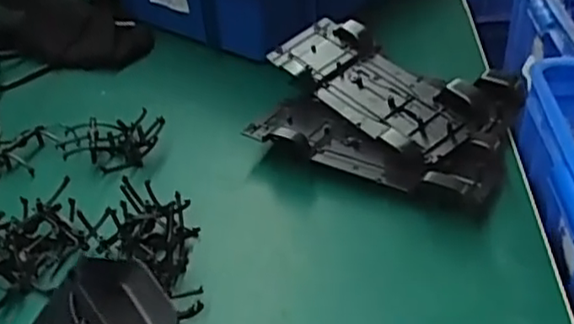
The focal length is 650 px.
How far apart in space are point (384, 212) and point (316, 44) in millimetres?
192

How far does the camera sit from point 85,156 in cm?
54.8

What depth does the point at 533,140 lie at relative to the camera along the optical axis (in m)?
0.871

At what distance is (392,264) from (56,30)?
47.5 centimetres

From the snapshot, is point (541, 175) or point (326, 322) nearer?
point (326, 322)

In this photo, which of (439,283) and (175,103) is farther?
(175,103)

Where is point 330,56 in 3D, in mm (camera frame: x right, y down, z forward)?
(39, -95, 585)

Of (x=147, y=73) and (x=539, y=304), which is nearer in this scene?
(x=539, y=304)

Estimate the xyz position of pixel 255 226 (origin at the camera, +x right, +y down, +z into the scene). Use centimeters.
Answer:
(-2.3, 4.7, 47.2)

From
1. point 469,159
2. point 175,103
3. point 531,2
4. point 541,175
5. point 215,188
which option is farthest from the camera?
point 531,2

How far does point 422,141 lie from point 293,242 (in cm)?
12.6

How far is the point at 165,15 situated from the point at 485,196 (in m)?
0.456

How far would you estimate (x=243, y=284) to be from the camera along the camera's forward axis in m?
0.423

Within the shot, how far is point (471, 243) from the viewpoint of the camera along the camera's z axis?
44.8cm

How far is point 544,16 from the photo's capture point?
1221mm

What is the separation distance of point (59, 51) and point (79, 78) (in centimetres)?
4.2

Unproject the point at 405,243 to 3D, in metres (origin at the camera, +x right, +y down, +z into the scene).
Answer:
(0.081, 0.056, 0.450)

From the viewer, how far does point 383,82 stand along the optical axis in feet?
1.785

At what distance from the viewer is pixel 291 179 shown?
51.9 centimetres

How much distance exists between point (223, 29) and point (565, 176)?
43.8 centimetres

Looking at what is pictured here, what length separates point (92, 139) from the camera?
553mm

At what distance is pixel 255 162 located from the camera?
1.782 feet

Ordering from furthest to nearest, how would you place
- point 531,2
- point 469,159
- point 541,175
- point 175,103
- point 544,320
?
point 531,2 > point 541,175 > point 175,103 > point 469,159 > point 544,320
